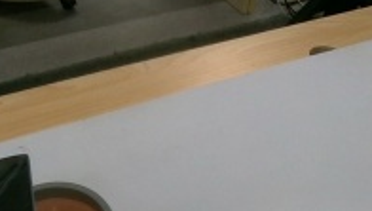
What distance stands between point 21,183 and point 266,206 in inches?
11.85

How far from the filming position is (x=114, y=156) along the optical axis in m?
0.388

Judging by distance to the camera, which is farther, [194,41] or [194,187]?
[194,41]

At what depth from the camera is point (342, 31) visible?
62.9 cm

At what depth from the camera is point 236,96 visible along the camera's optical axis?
1.536 ft

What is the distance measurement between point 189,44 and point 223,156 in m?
1.286

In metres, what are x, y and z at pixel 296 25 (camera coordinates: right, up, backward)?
(0.164, 0.116, -0.631)

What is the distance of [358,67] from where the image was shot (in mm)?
526

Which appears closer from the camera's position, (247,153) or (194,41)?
(247,153)

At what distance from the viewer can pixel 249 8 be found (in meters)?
1.838

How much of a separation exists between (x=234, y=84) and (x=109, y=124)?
0.154 m

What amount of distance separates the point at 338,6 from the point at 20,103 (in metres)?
1.401

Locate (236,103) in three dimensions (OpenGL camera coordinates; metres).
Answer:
(0.055, 0.001, -0.457)

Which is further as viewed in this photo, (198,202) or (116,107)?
(116,107)

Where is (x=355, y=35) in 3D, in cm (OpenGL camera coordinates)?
(24.7, 10.1, -62.2)

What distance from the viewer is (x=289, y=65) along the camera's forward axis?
51.8cm

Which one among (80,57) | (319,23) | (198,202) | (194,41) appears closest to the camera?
(198,202)

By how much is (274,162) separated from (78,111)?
0.220 meters

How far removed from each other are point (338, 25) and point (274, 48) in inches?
5.07

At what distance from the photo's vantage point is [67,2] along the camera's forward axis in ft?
5.862

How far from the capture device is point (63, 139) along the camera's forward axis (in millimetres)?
399

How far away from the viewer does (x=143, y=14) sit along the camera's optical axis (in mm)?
1807

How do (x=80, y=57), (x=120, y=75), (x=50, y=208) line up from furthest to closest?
(x=80, y=57) → (x=120, y=75) → (x=50, y=208)
